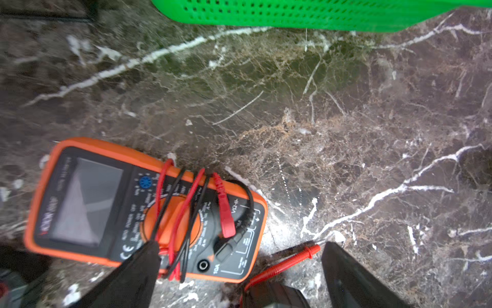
The side offset from the fingertips to the orange multimeter @ (x=132, y=205) works out to 82 mm to the left.
Along the tool axis, the orange multimeter @ (x=132, y=205) sits beyond the tool tip by 39 mm.
